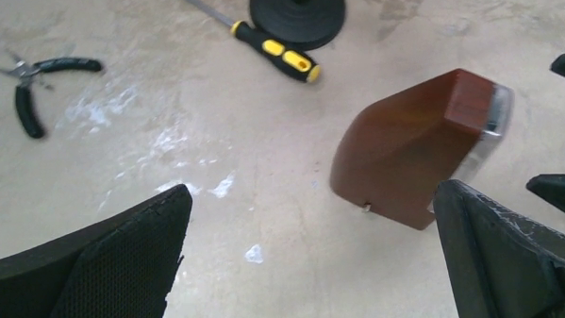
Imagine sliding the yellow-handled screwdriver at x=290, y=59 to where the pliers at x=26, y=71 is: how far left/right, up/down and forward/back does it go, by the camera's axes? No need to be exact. left by 0.26m, down by 0.01m, back by 0.02m
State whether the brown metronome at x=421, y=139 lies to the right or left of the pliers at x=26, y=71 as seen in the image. right
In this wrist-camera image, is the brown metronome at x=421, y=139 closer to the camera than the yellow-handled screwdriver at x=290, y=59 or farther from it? closer
